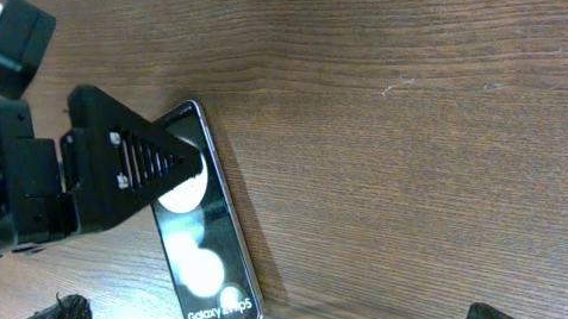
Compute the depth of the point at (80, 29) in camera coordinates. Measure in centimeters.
34.9
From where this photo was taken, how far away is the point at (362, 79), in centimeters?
23.4
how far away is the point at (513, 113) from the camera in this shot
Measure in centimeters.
19.9
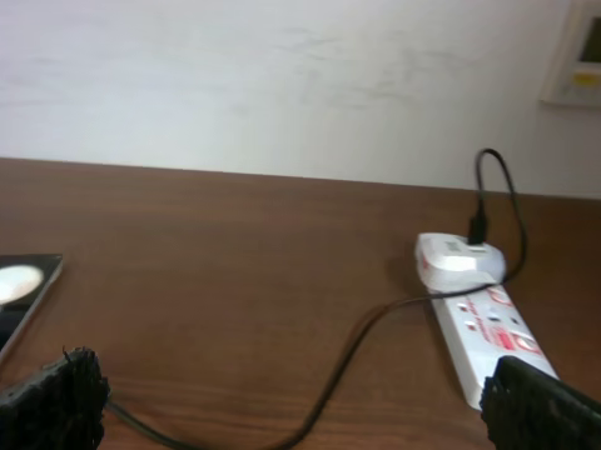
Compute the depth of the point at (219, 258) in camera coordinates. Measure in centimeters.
42.5
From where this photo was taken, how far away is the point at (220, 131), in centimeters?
59.2
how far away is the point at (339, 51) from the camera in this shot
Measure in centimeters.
53.5
